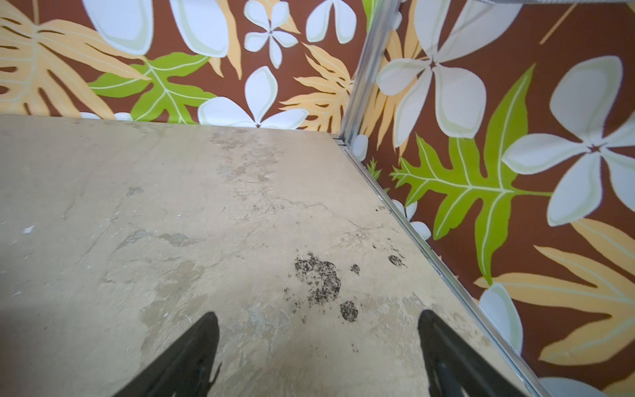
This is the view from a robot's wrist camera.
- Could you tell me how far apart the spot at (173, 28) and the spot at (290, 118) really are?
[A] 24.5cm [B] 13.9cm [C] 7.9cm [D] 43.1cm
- A
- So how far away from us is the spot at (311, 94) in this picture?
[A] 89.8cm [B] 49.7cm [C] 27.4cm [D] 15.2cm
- B
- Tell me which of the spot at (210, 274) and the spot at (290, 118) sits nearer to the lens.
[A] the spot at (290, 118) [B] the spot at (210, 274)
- B
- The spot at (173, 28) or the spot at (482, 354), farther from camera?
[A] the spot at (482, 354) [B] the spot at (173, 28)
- B
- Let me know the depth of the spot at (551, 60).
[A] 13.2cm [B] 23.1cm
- B
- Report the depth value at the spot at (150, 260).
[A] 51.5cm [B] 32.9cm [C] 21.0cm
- C
